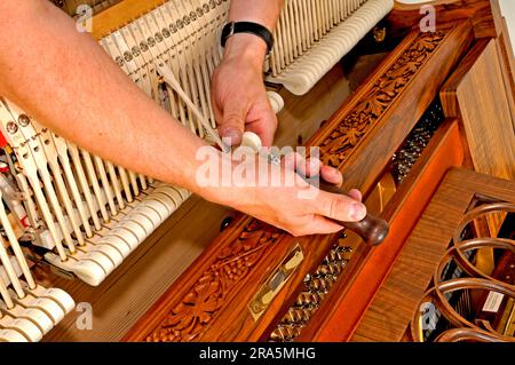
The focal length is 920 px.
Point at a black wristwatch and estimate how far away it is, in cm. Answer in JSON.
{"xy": [247, 30], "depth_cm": 111.1}
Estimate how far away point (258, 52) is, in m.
1.112
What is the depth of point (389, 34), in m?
1.441
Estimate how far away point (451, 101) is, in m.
1.193
